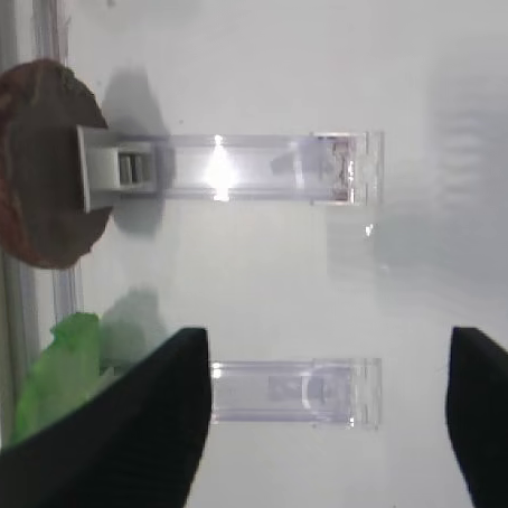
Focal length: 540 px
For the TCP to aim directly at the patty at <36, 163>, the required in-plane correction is 0.113 meters to the left and 0.021 meters up.
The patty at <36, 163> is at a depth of 0.214 meters.
